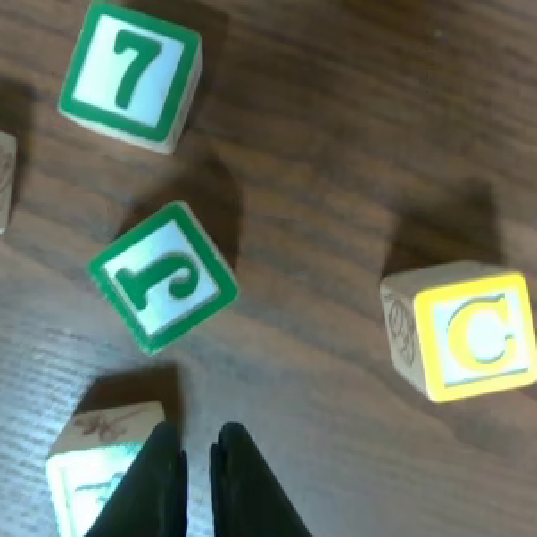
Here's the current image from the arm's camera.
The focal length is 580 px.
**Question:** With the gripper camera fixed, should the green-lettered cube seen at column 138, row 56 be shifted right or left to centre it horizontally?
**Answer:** right

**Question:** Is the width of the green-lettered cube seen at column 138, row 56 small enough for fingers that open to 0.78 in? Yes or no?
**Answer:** no

